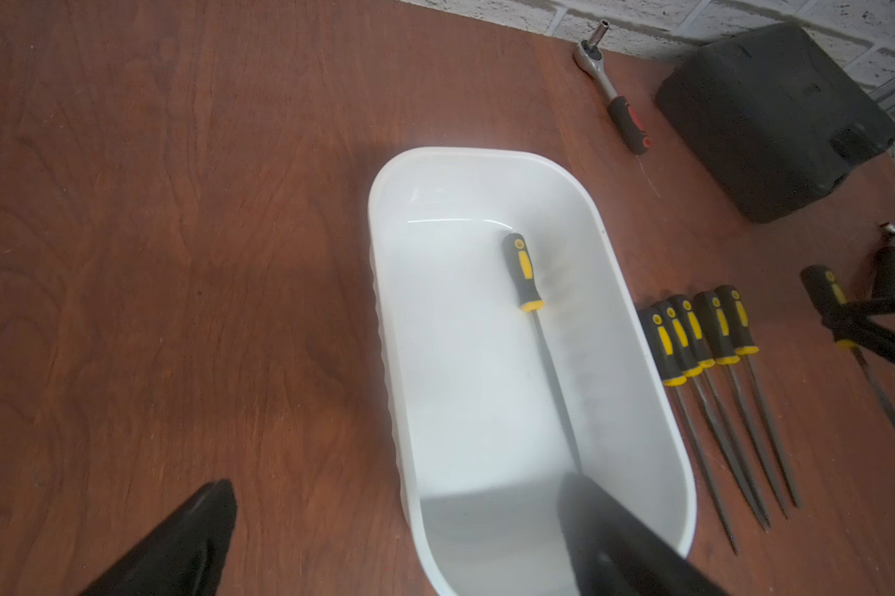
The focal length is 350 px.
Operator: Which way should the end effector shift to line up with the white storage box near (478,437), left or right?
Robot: right
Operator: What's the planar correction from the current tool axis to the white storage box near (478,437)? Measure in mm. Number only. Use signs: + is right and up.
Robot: (52, -108)
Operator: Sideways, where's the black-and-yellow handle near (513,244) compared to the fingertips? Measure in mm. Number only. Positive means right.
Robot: 92
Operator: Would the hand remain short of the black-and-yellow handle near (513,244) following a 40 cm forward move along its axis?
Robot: No.
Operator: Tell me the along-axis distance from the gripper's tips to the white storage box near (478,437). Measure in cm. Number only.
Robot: 10.8
